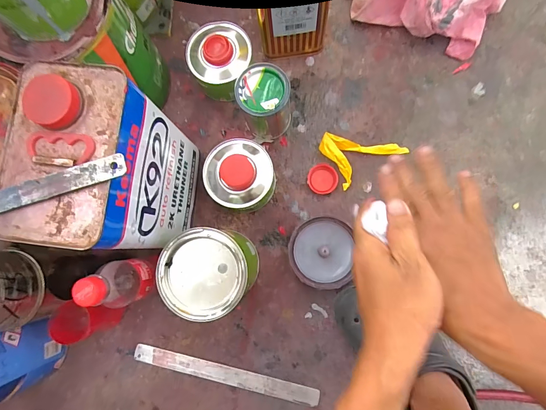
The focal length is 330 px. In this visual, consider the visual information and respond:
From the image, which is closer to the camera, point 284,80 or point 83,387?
point 284,80

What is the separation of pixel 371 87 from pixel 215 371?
51.8 cm

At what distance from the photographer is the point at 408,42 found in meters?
0.558

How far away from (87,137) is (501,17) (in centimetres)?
66.2

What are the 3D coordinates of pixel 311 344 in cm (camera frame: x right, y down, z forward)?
(5.8, 21.2, 49.9)

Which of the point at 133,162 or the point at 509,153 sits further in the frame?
the point at 509,153

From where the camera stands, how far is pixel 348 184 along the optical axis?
517 millimetres

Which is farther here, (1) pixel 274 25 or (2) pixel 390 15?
(2) pixel 390 15

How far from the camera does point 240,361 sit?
0.502m

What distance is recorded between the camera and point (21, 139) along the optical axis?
300 mm

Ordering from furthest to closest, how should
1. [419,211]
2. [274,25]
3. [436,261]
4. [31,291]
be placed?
1. [274,25]
2. [31,291]
3. [419,211]
4. [436,261]

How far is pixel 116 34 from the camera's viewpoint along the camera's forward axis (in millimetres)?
402

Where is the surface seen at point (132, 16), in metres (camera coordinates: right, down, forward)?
(-0.187, -0.251, 0.438)

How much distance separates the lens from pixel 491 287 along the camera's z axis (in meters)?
0.261

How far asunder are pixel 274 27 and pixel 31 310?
19.70 inches

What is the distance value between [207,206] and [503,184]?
1.524 feet

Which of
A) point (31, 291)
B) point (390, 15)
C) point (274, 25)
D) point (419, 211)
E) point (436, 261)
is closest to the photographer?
point (436, 261)

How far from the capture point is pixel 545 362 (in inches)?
8.83

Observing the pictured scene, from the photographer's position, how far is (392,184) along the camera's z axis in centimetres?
33.2

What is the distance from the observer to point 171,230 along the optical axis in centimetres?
44.0

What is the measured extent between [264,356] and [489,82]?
1.841ft

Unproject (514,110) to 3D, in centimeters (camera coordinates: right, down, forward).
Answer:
(38.5, -15.0, 52.3)

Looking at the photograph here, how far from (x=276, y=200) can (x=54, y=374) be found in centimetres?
44.1
